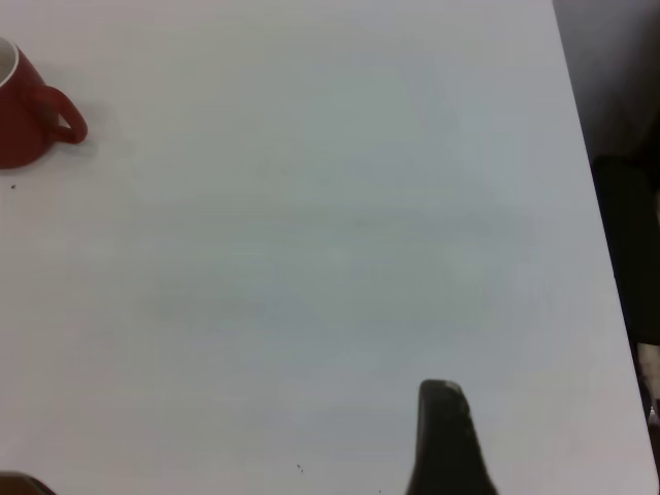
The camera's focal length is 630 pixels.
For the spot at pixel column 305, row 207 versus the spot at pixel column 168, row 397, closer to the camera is the spot at pixel column 168, row 397.
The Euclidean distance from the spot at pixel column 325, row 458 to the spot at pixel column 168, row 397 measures 5 inches.
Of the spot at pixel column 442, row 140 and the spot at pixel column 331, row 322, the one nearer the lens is the spot at pixel column 331, row 322.
